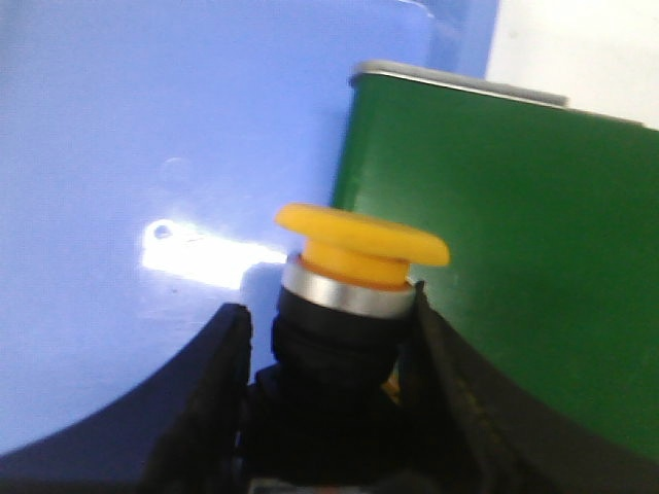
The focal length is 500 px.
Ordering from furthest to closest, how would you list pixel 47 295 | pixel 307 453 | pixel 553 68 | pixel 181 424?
pixel 553 68, pixel 47 295, pixel 307 453, pixel 181 424

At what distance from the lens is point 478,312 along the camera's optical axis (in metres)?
0.18

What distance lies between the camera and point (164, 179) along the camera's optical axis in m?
0.25

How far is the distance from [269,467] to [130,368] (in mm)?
156

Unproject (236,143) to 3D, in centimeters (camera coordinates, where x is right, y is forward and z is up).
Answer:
(-4.7, 25.1, 4.0)

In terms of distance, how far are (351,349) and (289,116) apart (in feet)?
0.56

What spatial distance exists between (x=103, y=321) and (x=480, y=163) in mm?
182

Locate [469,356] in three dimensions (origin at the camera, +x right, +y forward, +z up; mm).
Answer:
(26, 96, -25)

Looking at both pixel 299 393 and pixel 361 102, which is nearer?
pixel 299 393

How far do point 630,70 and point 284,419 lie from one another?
10.42 inches

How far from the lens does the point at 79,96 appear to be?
24.9 cm

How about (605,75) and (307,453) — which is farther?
(605,75)

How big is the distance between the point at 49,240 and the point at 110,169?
0.142 ft

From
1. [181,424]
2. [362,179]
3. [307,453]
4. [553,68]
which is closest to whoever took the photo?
[181,424]

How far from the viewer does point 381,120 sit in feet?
0.62

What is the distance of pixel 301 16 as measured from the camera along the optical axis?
0.26 m

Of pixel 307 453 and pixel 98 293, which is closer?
pixel 307 453

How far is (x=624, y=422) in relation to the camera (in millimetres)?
183

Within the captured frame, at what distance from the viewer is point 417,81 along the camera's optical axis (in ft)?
0.63

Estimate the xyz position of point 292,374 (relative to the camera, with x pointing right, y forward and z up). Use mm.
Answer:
(-8, 109, -32)

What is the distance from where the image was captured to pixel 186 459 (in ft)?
0.23

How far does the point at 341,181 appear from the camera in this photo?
0.19m
